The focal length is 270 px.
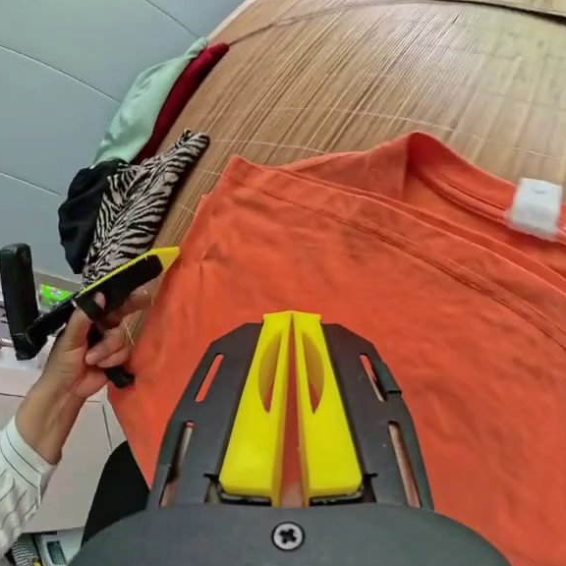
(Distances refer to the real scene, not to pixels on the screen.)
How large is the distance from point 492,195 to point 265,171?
197 millimetres

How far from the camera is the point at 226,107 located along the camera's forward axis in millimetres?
401

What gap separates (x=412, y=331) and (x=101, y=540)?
165mm

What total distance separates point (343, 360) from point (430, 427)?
88 mm

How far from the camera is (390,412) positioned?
6.9 centimetres

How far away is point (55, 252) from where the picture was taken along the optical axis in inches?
46.23

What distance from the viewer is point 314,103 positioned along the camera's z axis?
266 mm

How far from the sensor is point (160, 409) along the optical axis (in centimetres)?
26.7

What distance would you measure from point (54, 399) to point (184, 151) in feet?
1.191

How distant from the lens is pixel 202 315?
0.265 meters

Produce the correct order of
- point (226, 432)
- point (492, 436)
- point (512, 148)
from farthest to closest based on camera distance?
point (512, 148)
point (492, 436)
point (226, 432)

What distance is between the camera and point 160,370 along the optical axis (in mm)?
284

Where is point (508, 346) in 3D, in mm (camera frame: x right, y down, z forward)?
(120, 29, 113)

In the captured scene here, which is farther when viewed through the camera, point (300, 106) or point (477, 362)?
point (300, 106)

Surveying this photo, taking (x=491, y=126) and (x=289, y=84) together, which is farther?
(x=289, y=84)

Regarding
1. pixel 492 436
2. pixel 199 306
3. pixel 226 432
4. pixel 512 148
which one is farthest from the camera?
pixel 199 306

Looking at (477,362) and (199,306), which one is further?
(199,306)

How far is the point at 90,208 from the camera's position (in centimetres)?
55.2

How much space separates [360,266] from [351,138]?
0.397ft

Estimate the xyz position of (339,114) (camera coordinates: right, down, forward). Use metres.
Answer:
(0.051, -0.163, 0.237)

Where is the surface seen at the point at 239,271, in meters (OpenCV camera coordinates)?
(-0.040, -0.011, 0.249)

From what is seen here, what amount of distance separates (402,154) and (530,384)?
0.161 metres

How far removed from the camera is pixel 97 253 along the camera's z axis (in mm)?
504
